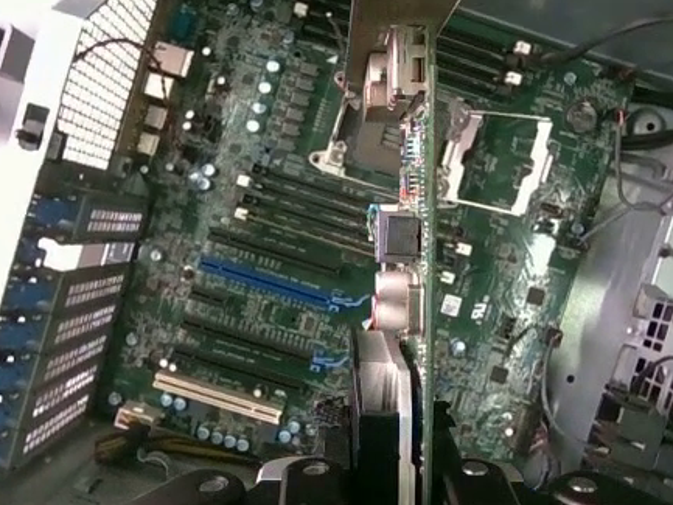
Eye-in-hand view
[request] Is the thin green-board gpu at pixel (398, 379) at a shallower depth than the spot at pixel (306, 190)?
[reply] Yes
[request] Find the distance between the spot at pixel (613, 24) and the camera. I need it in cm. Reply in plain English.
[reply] About 35.0 cm.
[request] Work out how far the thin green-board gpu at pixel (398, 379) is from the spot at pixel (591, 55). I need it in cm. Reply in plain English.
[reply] I get 35.2 cm.
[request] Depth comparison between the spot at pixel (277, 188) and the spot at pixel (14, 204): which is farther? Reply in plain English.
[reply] Probably the spot at pixel (277, 188).
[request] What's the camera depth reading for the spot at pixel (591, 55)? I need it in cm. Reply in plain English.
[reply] Close to 40.0 cm.
